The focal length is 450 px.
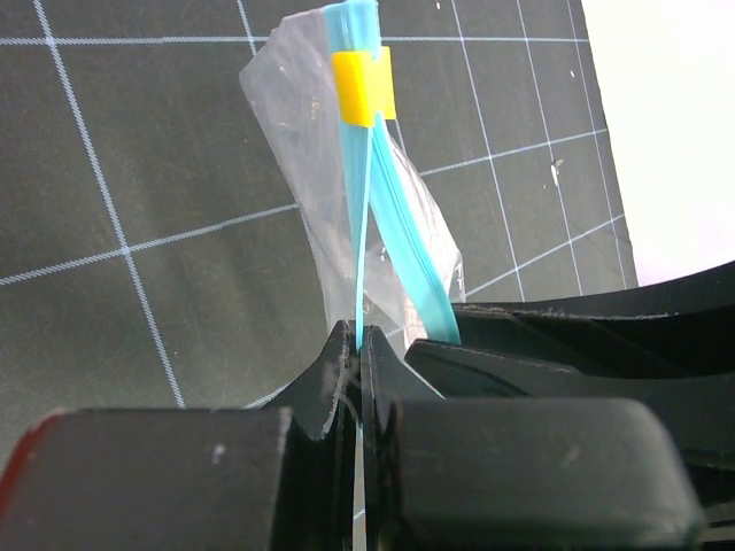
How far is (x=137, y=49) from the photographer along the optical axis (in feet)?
0.799

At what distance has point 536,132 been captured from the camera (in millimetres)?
465

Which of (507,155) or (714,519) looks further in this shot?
(507,155)

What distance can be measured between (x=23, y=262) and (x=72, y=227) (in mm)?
26

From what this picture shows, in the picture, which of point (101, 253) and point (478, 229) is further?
point (478, 229)

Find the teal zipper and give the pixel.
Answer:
(358, 230)

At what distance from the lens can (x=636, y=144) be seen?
564 millimetres

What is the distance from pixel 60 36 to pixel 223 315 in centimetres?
16.4

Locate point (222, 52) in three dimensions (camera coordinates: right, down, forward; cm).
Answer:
(-8.9, -13.7, 27.2)

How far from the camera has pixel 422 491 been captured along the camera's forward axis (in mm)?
31

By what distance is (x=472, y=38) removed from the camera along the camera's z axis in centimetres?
41.1

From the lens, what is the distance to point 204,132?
26.3 cm

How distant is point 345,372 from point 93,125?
21.3cm

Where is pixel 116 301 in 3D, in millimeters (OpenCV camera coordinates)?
(-131, 12, 232)

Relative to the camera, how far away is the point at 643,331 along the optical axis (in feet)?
0.413

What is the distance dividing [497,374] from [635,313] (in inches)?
1.69

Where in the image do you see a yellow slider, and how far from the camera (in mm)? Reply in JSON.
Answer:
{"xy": [364, 85], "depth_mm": 92}

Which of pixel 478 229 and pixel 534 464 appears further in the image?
pixel 478 229

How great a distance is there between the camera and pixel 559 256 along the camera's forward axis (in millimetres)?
479
